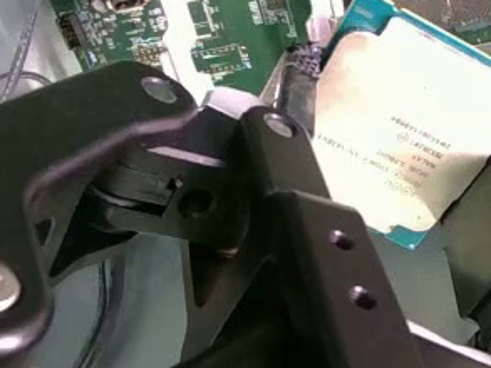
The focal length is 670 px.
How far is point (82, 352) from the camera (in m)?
0.243
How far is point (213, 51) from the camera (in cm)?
26.2
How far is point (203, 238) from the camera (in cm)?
11.0
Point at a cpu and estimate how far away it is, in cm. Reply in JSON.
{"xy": [414, 126], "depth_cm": 14.6}
